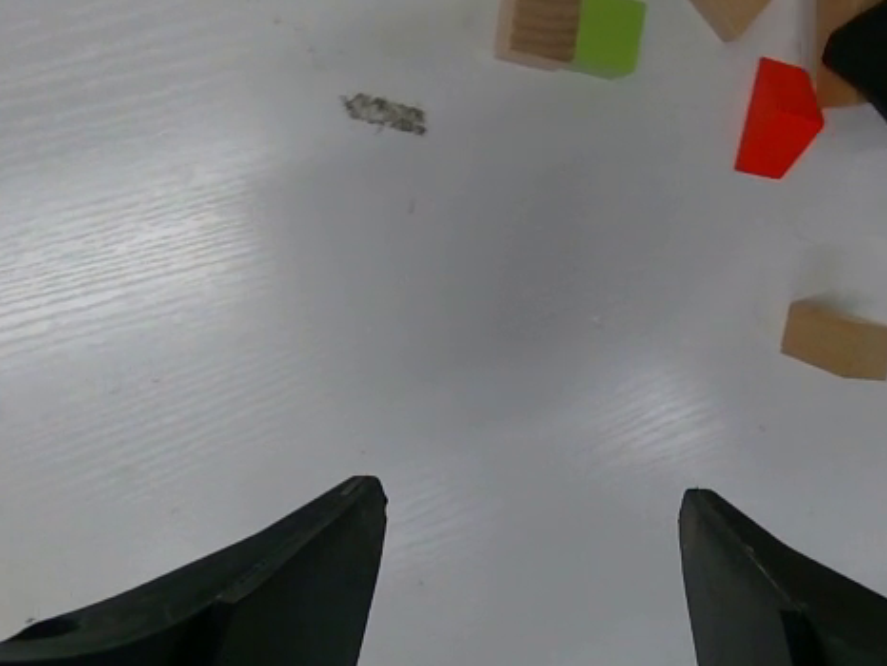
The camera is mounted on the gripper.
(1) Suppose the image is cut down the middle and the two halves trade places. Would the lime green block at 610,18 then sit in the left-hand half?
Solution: Yes.
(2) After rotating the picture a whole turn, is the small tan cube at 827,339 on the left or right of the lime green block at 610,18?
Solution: Right.
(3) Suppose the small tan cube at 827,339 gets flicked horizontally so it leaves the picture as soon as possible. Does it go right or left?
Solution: Right.
